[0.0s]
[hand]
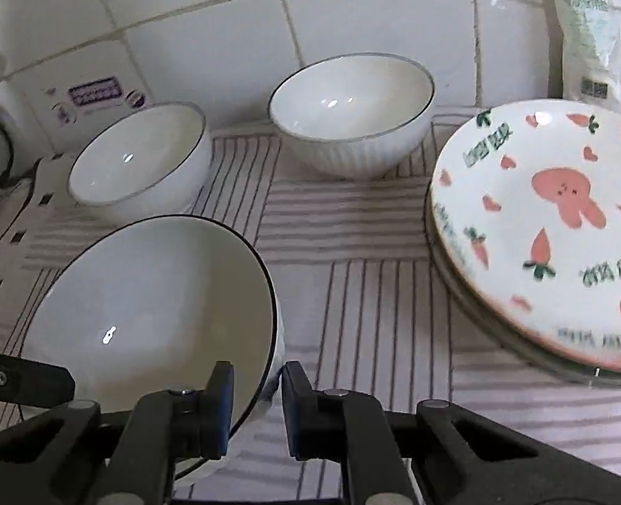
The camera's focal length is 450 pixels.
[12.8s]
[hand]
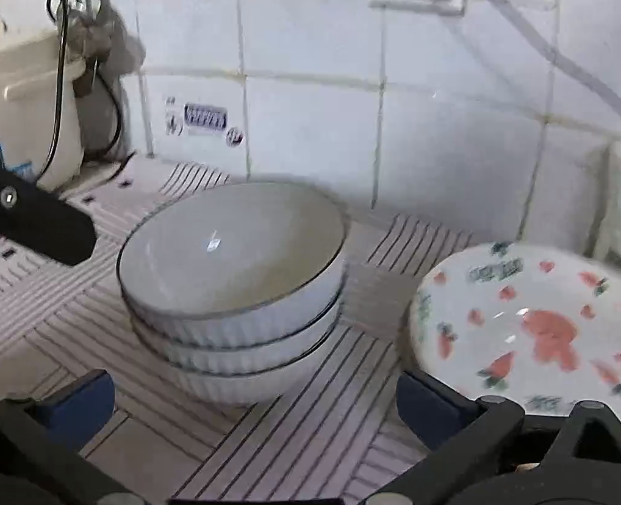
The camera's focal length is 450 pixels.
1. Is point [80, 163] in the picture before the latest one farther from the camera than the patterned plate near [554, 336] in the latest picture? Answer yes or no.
Yes
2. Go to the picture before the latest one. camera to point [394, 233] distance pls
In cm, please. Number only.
28.9
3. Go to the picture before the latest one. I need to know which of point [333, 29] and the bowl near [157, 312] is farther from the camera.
point [333, 29]
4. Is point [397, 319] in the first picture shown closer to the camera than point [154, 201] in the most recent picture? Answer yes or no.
Yes
